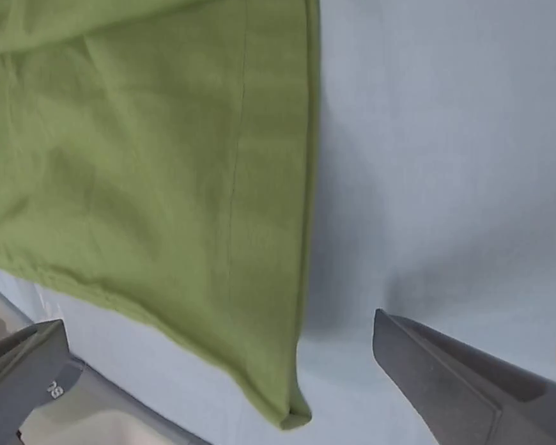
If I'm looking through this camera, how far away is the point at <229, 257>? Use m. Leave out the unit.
0.117
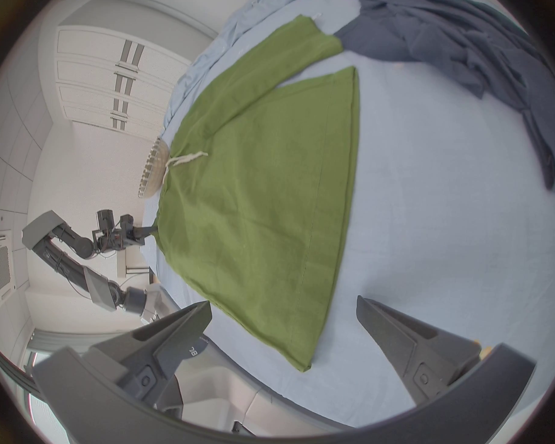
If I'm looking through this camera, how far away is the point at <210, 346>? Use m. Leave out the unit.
0.195
